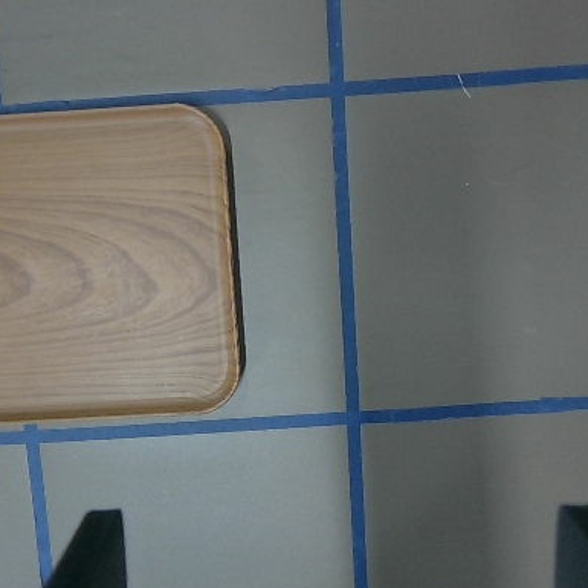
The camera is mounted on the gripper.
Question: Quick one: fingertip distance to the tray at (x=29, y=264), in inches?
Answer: 16.0 inches

